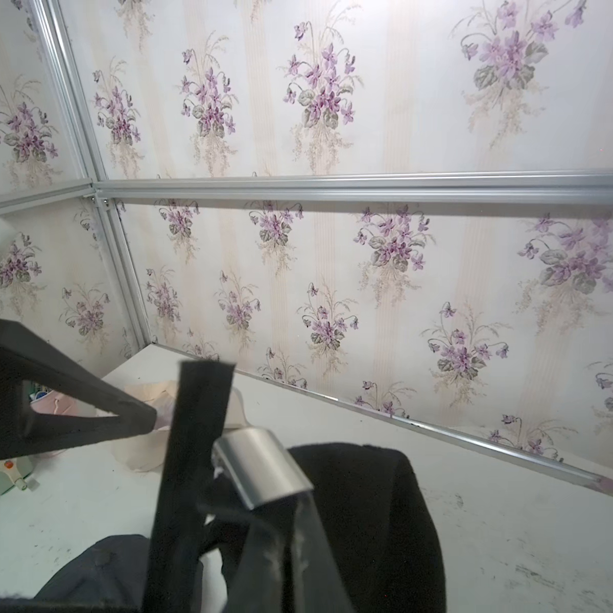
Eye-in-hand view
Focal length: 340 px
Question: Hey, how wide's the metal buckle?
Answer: 15 mm

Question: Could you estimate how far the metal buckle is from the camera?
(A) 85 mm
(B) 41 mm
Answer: A

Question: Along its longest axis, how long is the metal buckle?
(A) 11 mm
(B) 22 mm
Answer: B

